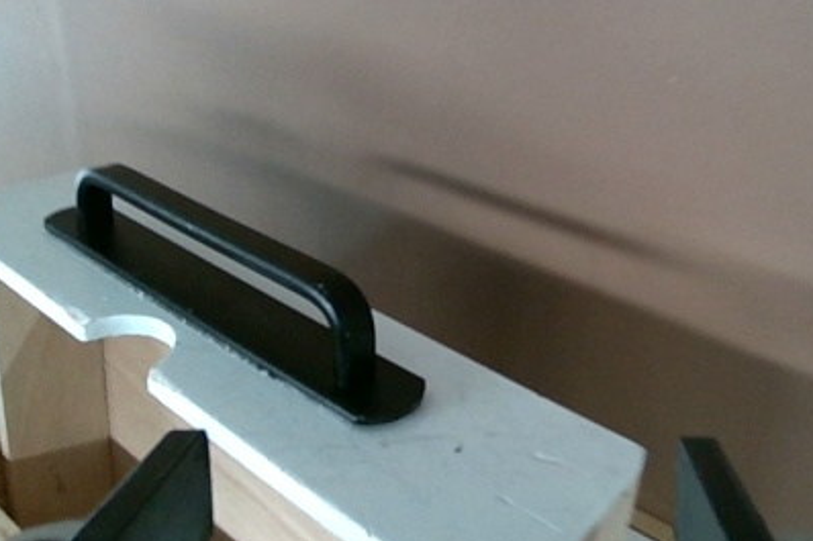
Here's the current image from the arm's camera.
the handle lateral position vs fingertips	left by 36 millimetres
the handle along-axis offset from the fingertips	82 millimetres
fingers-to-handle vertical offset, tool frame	up by 3 millimetres
